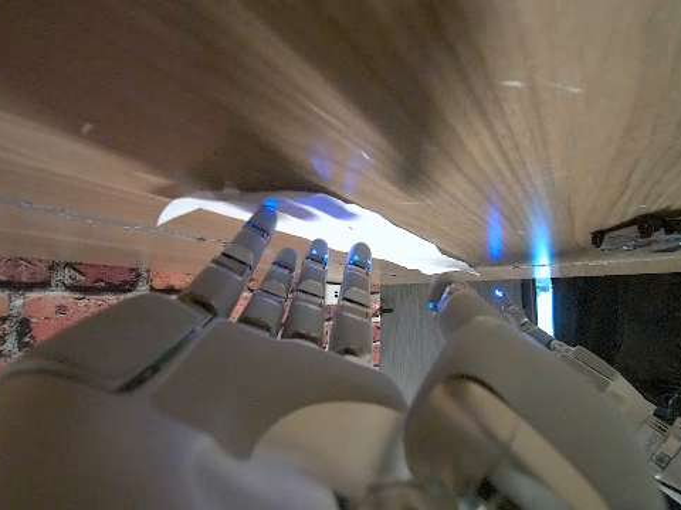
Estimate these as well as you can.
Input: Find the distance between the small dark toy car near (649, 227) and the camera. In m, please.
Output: 0.205
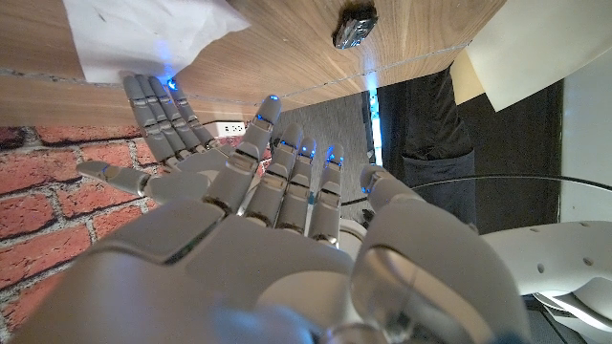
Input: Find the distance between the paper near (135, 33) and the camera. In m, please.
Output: 0.178
